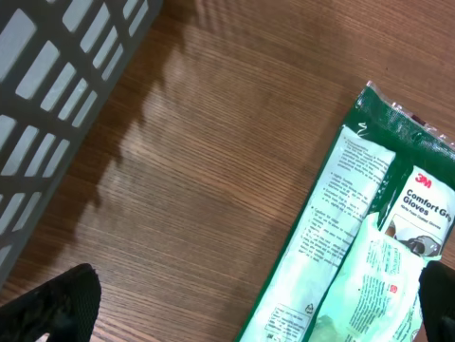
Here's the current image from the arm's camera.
* **the packet @ [395, 174] axial distance ahead of gripper:** 170 mm.
* **the grid from gripper fingertips:** 134 mm.
* **L/R offset from the jaws to the packet @ [395, 174]:** Right 118 mm.
